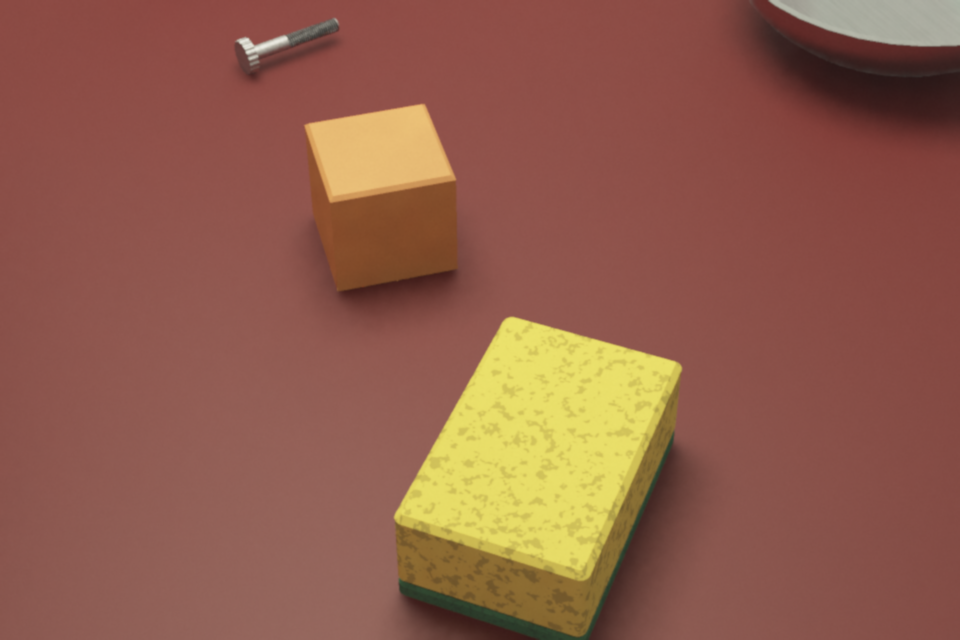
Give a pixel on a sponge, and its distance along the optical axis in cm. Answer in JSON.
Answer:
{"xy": [538, 481], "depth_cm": 50.0}

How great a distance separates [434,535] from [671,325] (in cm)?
14.5

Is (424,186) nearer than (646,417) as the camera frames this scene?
No

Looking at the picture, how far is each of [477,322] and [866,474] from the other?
5.52 inches

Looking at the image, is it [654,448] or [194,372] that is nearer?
[654,448]

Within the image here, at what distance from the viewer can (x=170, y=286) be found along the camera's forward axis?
61.1 centimetres

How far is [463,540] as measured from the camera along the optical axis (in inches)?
19.13

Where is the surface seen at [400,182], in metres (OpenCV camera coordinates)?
(-0.027, -0.046, 0.584)

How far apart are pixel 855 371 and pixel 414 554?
173 millimetres

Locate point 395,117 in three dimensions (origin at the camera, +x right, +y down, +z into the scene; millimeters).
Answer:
(-30, -71, 609)

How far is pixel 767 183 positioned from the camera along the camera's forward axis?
0.65m

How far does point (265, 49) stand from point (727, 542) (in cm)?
29.2

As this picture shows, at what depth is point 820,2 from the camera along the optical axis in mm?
728

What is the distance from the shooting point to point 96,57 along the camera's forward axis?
709 mm

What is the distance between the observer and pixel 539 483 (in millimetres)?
499

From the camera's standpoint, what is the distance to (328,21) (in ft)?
2.33

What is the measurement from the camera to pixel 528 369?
0.53 metres

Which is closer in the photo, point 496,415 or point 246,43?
point 496,415
